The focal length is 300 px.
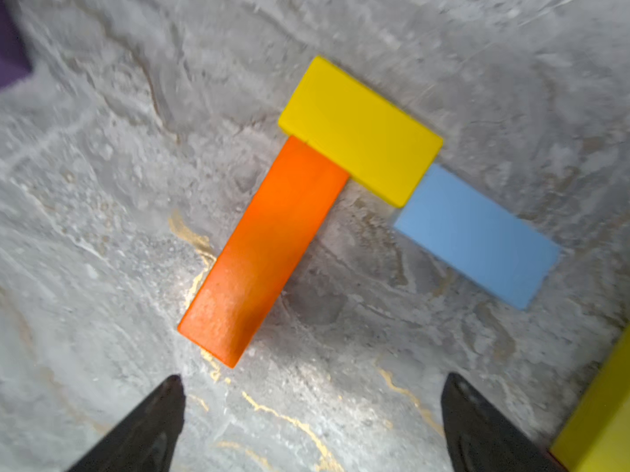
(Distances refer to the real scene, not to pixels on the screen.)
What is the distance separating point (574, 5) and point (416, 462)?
20.3 centimetres

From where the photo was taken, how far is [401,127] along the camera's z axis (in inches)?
4.57

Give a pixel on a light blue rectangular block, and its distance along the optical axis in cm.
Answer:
[477, 235], 11.7 cm

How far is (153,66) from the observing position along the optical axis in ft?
0.43

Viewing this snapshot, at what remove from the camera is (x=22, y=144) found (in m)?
0.14

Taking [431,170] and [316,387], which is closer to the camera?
[431,170]

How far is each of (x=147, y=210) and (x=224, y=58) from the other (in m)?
0.07

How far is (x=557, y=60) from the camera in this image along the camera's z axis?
0.13 metres

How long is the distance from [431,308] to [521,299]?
3.5cm

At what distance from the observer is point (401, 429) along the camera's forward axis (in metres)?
0.14

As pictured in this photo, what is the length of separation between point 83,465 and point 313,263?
3.63 inches

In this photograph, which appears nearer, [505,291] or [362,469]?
[505,291]

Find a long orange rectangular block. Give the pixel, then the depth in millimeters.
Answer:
[268,248], 122 millimeters

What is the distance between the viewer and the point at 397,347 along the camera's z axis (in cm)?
13.7

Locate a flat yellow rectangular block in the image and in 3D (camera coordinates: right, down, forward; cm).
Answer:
(360, 129), at (1.8, -4.0, 11.7)

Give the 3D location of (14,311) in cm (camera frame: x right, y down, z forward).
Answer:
(-14.0, 3.3, 14.1)

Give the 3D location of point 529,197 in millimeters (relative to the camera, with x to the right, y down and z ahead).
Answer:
(95, -16, 131)

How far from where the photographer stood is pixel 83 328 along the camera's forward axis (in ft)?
0.46

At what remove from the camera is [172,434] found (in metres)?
0.09
